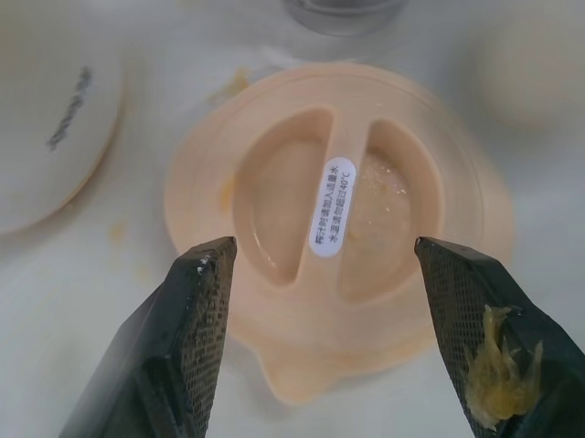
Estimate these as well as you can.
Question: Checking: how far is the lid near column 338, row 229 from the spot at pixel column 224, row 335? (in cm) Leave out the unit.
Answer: 6.1

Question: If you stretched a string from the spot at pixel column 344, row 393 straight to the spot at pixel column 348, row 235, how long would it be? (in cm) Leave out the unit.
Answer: 5.6

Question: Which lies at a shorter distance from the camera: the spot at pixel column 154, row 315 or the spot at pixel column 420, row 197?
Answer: spot at pixel column 154, row 315

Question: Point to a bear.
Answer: bear not found

